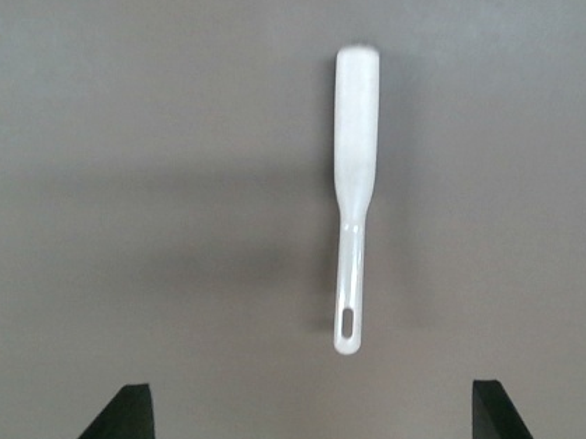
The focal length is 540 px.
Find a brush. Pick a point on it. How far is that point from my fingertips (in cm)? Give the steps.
Where the fingertips would meet: at (313, 390), depth ≈ 16.4 cm
Brush: at (353, 178), depth ≈ 50.7 cm
Forward = object depth - fingertip depth = 50.7 - 16.4 = 34.3 cm
Right of the fingertips ≈ 1.5 cm
Down from the fingertips ≈ -7.4 cm
Total distance = √(forward² + right² + down²) = √(34.3² + 1.5² + (-7.4)²) = 35.1 cm
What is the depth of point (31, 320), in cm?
59.5
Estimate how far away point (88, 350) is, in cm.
59.9
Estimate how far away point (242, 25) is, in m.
0.523
